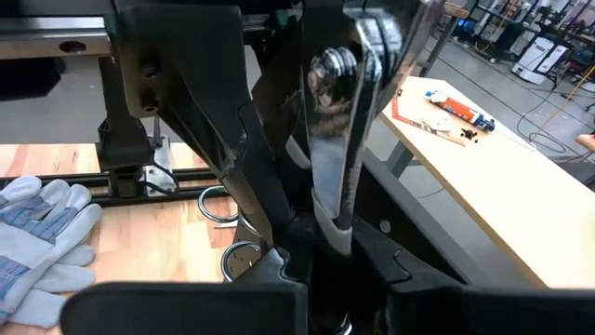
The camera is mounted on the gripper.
depth reading for pixel column 323, row 65 (centimetres): 7
Euclidean pixel column 213, row 185–the gloves at pixel column 42, row 232 (centimetres): 29
nearer of the gloves at pixel column 42, row 232 and pixel column 194, row 204: gloves at pixel column 42, row 232
pixel column 405, row 152 camera distance (centimetres): 148
pixel column 221, row 146 to pixel column 405, row 152 straight line (centimetres): 149
pixel column 213, row 185 depth (from camera) (centimetres): 64
pixel column 221, row 146 distance from lens (centimetres): 9
